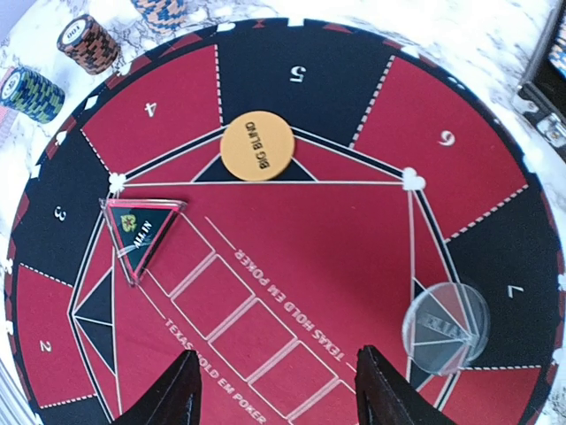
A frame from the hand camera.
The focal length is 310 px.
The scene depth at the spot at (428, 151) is 7.3 inches.
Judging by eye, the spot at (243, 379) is 6.9 inches from the camera.
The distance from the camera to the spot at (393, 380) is 2.7 inches.
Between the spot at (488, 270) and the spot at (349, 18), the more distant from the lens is the spot at (349, 18).
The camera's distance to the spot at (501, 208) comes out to 6.9 inches.
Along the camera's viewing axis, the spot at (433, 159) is 7.3 inches out.
